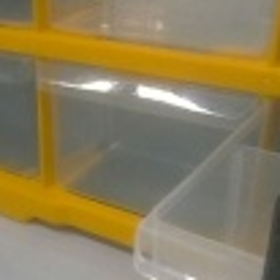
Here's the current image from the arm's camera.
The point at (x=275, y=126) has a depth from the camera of 27 cm.
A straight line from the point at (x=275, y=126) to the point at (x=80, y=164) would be 12 cm long.
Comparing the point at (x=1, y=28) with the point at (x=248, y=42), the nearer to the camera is the point at (x=248, y=42).
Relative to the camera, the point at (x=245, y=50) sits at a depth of 27 cm.
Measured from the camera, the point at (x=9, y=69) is 33 cm away.
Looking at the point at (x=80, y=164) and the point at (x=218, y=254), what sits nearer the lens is the point at (x=218, y=254).
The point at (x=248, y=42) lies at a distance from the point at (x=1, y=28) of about 13 cm.
